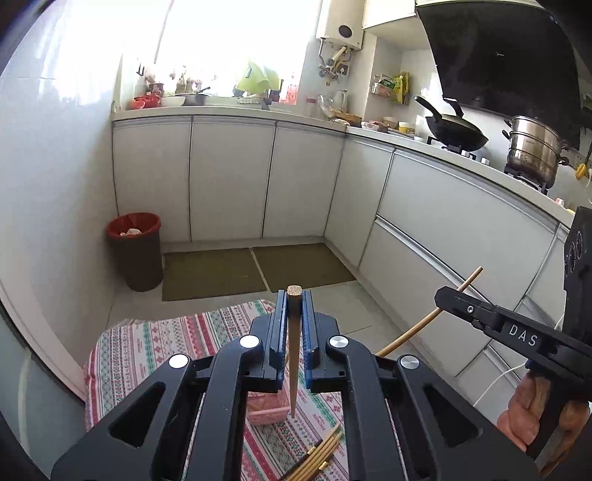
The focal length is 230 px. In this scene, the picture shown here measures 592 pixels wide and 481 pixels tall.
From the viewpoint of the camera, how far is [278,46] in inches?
47.96

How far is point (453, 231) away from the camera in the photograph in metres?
0.644

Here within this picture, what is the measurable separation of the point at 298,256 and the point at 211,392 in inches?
51.58

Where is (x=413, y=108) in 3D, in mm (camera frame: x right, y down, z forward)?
(817, -930, 1235)

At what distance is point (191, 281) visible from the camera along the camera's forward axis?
3.287 ft

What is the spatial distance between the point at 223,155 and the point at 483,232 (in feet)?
3.605

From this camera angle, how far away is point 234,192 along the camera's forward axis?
1.105 meters

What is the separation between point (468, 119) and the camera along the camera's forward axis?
0.885 m

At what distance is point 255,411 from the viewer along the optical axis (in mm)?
277

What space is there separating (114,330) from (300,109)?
5.566 feet

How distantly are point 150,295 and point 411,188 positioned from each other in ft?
3.945

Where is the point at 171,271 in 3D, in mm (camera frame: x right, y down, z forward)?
(-631, 149, 1026)

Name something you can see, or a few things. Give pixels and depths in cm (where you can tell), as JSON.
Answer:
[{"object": "red-and-green patterned cloth", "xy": [148, 355], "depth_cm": 38.9}, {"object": "small pink perforated plastic basket", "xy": [267, 410]}, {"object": "thin tapered wooden chopstick", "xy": [294, 360]}]

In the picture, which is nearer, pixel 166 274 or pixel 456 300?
pixel 456 300

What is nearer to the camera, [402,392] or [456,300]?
[402,392]

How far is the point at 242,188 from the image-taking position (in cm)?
111.1

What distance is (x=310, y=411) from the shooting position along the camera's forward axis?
36.6 centimetres

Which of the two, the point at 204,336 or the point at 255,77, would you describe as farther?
the point at 255,77
